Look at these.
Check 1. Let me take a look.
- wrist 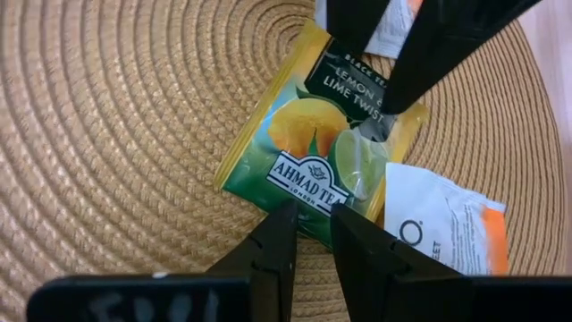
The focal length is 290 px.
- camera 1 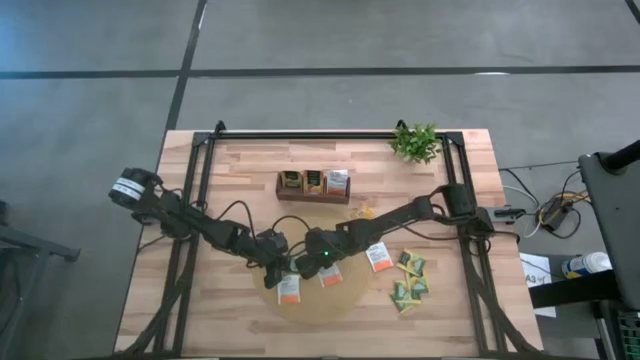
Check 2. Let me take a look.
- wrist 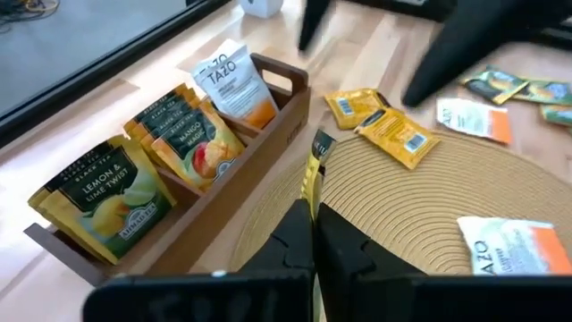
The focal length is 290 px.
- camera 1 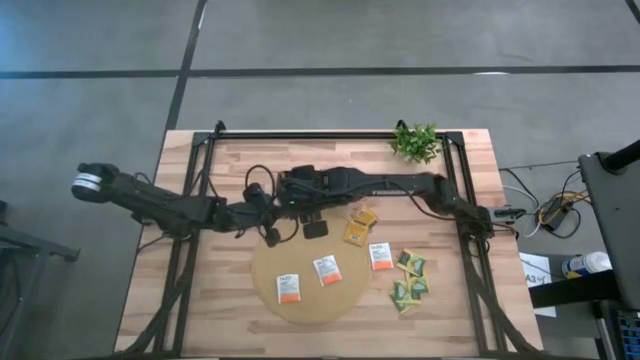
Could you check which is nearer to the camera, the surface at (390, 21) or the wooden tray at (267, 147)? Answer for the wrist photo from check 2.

The wooden tray at (267, 147).

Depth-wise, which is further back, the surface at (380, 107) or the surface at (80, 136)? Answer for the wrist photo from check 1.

The surface at (380, 107).

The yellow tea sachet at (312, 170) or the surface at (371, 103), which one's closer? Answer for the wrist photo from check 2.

The yellow tea sachet at (312, 170).

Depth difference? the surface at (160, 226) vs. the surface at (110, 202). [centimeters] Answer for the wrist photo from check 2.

About 4.0 centimeters.

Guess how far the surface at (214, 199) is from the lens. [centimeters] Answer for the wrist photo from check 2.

About 21.4 centimeters.

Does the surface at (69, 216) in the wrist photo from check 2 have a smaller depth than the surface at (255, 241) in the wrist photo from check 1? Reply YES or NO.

NO.

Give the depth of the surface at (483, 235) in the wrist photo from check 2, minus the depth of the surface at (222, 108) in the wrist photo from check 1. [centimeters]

14.9 centimeters.

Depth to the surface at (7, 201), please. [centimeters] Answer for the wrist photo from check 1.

About 6.8 centimeters.

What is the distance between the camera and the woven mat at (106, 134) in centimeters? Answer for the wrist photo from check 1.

About 8.1 centimeters.

